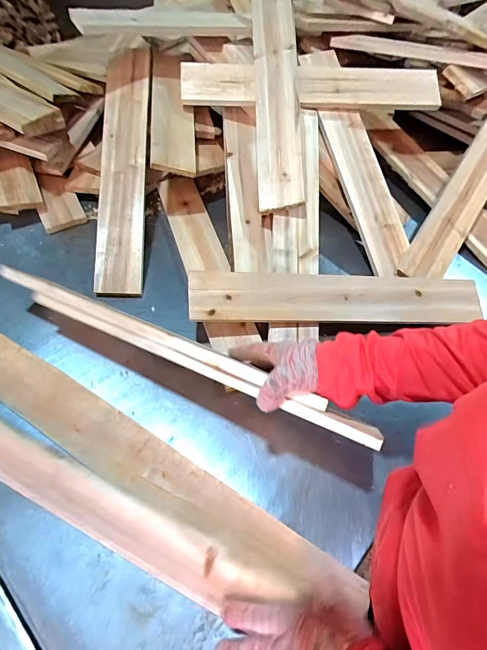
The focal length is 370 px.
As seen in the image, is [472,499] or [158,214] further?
[158,214]

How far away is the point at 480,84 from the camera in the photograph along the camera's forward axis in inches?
29.48

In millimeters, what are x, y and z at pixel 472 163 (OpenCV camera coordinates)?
(436, -308, 699)

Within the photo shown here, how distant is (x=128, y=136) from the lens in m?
0.680

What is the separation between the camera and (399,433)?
528mm

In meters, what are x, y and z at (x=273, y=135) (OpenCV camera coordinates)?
(0.053, -0.334, 0.647)

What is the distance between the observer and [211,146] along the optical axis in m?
0.733

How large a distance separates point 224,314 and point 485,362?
331 mm

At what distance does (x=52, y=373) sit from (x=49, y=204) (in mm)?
359

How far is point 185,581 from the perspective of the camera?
39.6 cm

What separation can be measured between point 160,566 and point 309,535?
179 millimetres

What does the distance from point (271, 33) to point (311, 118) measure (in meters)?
0.158

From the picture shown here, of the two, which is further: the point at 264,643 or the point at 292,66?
the point at 292,66

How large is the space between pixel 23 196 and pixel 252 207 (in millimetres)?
423

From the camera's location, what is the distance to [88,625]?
387 millimetres

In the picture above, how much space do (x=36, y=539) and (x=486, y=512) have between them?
46.8 cm

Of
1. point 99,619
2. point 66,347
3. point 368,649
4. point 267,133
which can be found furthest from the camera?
point 267,133

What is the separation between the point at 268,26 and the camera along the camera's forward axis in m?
0.660

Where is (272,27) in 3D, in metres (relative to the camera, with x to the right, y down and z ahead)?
(0.053, -0.535, 0.660)

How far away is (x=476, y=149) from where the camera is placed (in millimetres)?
729

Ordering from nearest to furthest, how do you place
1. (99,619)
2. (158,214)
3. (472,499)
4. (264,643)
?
(472,499) < (264,643) < (99,619) < (158,214)

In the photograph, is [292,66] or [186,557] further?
[292,66]

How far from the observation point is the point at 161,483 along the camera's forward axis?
0.458 metres
